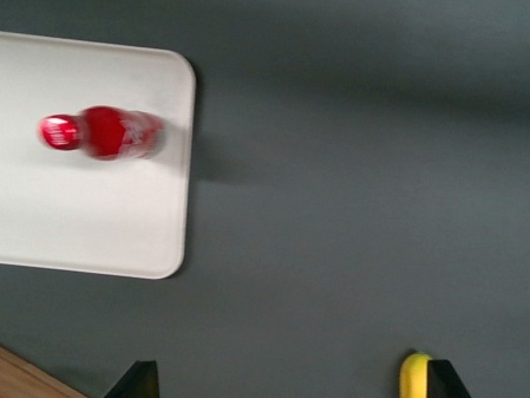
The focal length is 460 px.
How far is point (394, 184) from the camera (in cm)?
54.7
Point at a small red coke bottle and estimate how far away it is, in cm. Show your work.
Pixel: (106, 132)
Edges: (100, 106), (100, 158)
Apparent span = 158 − 106 = 52 px
Physical span ≈ 4.6 cm
Depth = focal length × physical span ÷ apparent span = 460 × 4.6 ÷ 52 = 40.7 cm
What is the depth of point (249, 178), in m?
0.54
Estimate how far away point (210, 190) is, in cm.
54.3
